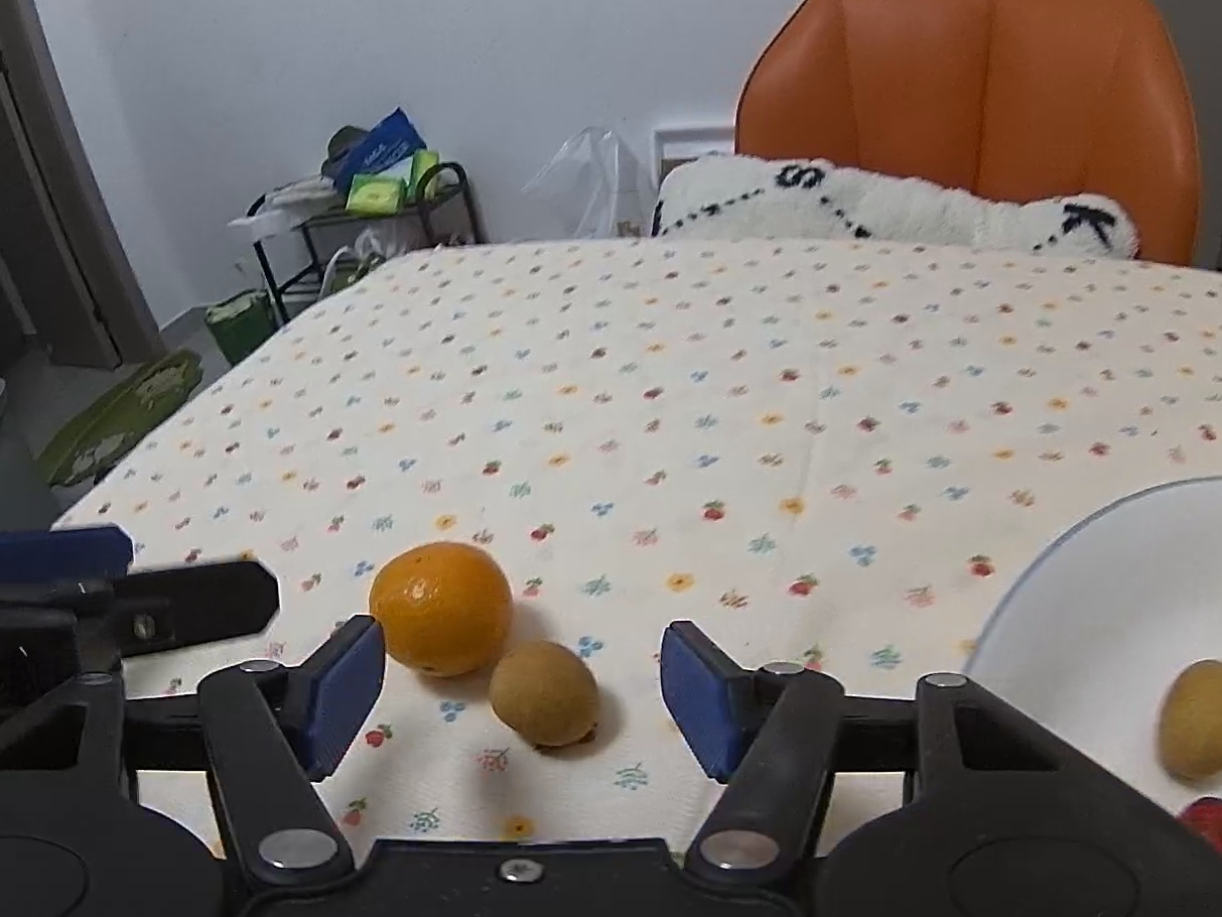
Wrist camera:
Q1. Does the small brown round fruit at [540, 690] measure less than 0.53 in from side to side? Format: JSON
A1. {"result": false}

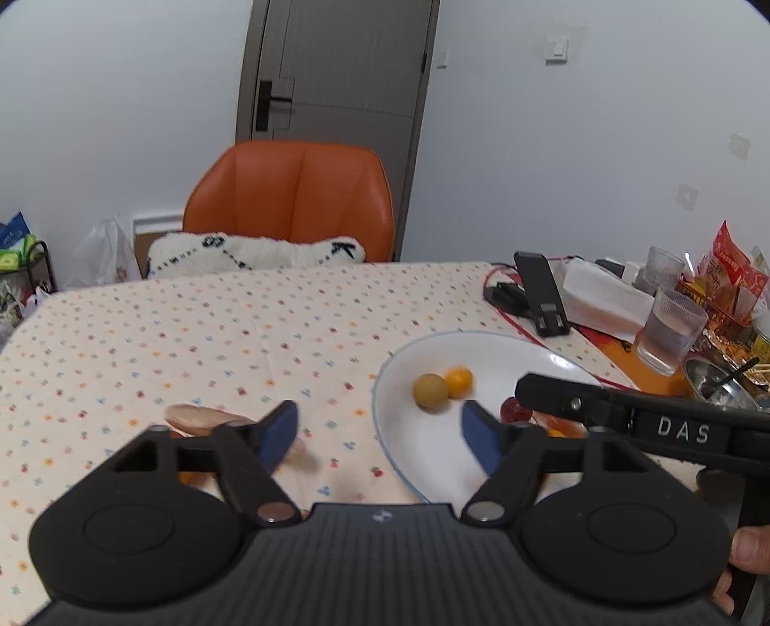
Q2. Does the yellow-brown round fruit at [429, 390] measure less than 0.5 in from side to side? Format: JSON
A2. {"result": false}

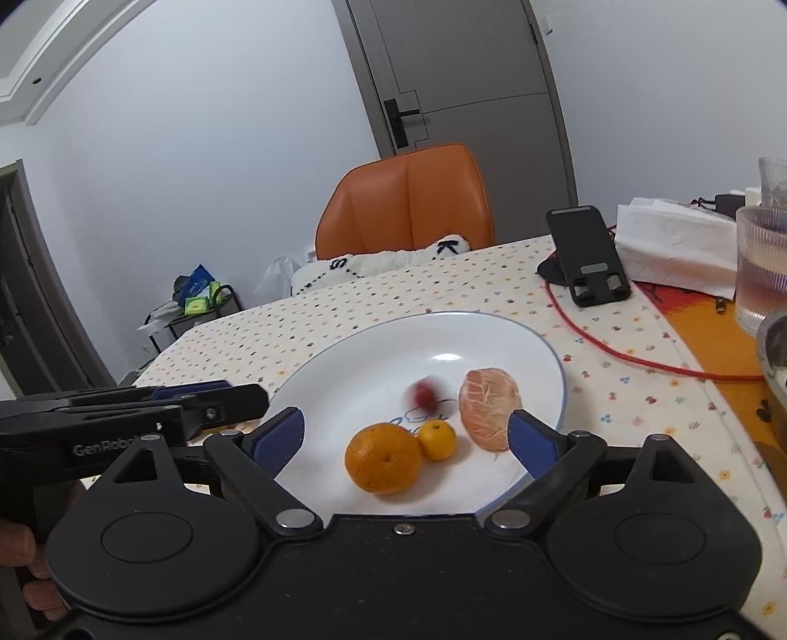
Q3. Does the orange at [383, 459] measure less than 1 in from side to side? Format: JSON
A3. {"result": false}

